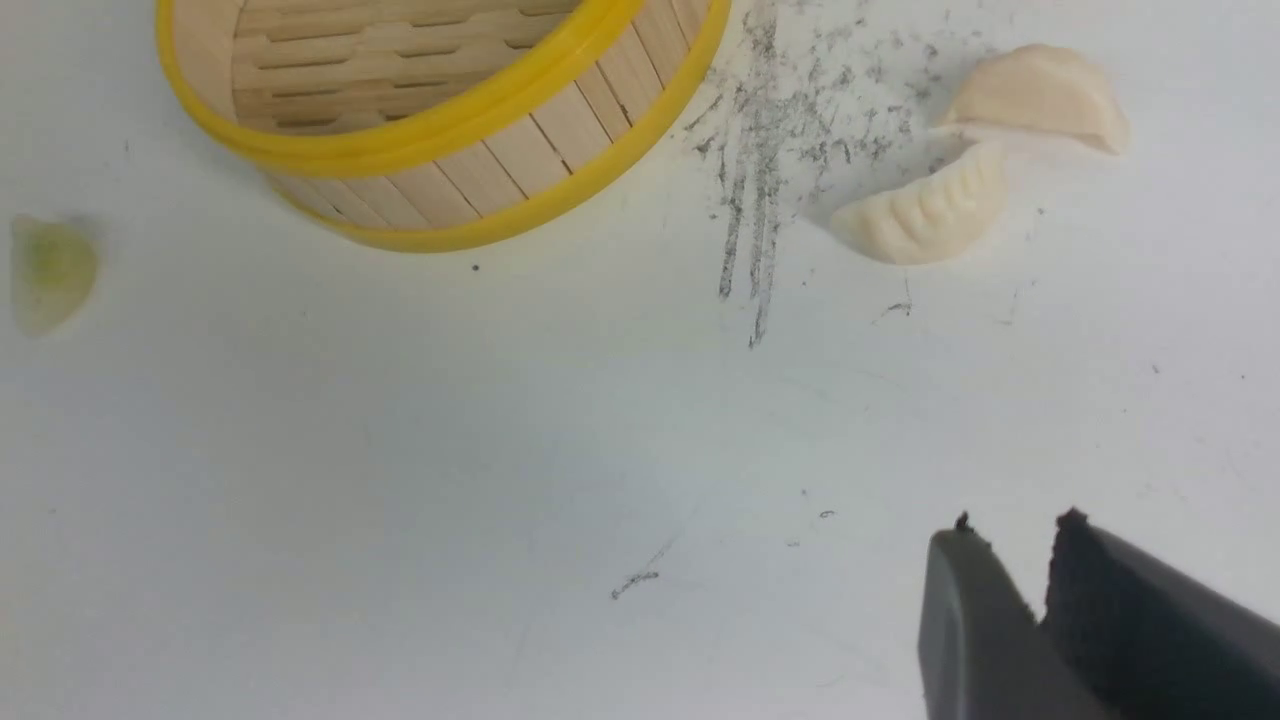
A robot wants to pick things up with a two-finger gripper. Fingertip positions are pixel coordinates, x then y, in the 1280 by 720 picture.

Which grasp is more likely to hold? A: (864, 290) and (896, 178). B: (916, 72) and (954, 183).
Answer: A

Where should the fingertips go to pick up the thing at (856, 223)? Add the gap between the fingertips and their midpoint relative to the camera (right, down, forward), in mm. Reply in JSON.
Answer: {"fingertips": [[919, 167], [971, 286]], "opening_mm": 48, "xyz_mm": [91, -49, 290]}

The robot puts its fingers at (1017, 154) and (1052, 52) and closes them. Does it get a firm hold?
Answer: Yes

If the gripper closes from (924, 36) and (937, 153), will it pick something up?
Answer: No

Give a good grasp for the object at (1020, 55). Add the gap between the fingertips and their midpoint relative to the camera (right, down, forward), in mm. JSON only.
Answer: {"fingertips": [[914, 78], [1178, 139]], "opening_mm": 85, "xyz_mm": [123, -88, 296]}

